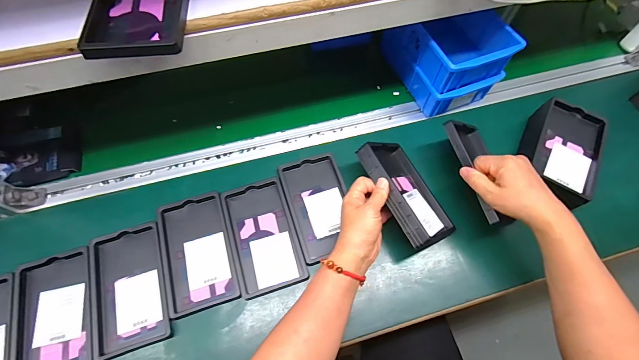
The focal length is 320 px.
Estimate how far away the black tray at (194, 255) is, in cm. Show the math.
Edges: (184, 200), (206, 307)
Physical size ≈ 15.6 cm
Apparent size = √((206 - 184)² + (307 - 200)²) = 109 px
Distance from the camera = focal length · physical size / apparent size = 320 · 15.6 / 109 = 45.8 cm
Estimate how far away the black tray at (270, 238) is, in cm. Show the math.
Edges: (246, 186), (278, 290)
Physical size ≈ 15.9 cm
Apparent size = √((278 - 246)² + (290 - 186)²) = 109 px
Distance from the camera = focal length · physical size / apparent size = 320 · 15.9 / 109 = 46.7 cm
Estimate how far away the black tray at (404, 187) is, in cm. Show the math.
Edges: (370, 142), (434, 244)
Physical size ≈ 17.5 cm
Apparent size = √((434 - 370)² + (244 - 142)²) = 120 px
Distance from the camera = focal length · physical size / apparent size = 320 · 17.5 / 120 = 46.7 cm
